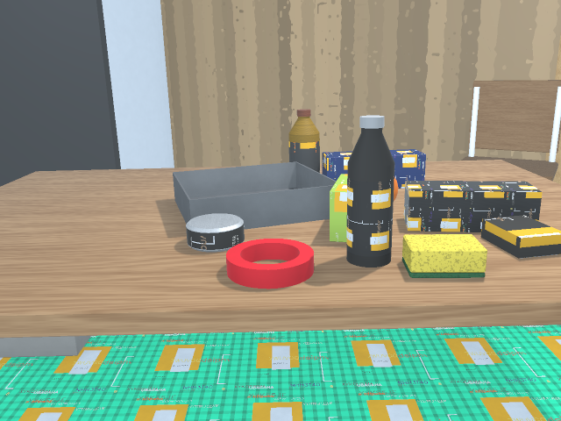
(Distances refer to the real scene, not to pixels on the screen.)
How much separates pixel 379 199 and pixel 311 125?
47.2cm

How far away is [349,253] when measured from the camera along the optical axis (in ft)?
2.167

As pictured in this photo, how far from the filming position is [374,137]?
0.614 m

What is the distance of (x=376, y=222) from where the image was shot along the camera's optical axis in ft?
2.063

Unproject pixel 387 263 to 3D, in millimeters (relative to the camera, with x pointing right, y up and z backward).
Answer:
(140, -69, -654)

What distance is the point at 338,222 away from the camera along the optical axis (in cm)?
73.3

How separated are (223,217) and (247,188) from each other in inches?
11.23

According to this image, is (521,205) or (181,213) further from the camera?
(181,213)

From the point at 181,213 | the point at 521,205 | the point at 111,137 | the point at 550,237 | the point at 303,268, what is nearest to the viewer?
the point at 303,268

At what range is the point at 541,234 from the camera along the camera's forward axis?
66.2 cm

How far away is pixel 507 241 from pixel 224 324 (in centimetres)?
40.2

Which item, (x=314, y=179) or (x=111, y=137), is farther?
(x=111, y=137)

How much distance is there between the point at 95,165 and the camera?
224.7 cm

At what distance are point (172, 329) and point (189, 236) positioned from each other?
0.637 feet

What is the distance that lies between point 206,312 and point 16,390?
132.4 cm

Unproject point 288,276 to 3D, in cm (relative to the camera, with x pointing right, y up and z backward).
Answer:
(1.0, -7.8, -59.3)

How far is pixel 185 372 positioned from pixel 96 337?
43.9 cm

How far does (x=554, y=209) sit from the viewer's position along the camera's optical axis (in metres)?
0.878

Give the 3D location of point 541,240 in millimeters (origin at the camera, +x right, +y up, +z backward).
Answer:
(344, -40, -661)

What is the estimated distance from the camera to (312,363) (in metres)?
1.653

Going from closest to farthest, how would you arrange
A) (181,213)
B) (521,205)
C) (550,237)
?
(550,237), (521,205), (181,213)

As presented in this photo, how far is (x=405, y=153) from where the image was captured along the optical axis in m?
1.044

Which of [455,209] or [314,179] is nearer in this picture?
[455,209]
